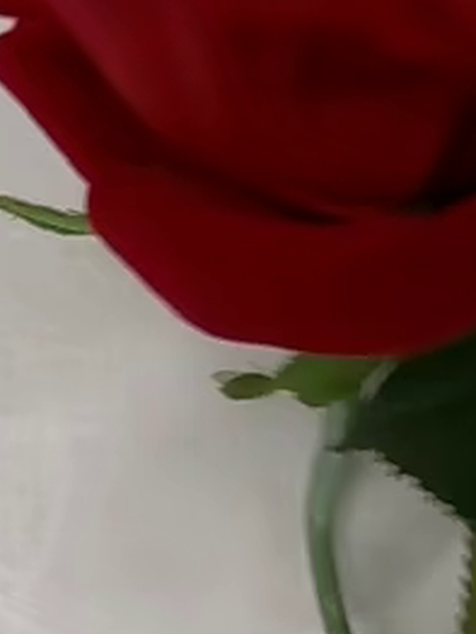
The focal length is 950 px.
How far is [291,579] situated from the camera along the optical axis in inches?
6.12

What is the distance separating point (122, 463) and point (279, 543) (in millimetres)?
29

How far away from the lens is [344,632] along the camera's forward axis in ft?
0.511

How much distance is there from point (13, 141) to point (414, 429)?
70 mm

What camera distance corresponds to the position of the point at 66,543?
157 mm

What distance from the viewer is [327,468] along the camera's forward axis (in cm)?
14.8

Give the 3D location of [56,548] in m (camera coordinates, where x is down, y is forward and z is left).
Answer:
(0.039, 0.157, 0.030)

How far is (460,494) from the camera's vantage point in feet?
0.293

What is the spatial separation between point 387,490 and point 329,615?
0.082 feet

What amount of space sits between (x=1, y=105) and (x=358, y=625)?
0.099 metres

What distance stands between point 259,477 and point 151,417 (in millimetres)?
20

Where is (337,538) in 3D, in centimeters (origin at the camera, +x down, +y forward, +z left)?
(3.6, 15.2, -1.6)

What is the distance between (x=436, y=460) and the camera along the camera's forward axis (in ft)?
0.312

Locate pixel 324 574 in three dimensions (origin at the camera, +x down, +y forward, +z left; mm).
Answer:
(43, 153, -14)

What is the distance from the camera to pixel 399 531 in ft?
0.495

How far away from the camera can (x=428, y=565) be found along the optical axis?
0.152 m

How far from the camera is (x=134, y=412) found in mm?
148
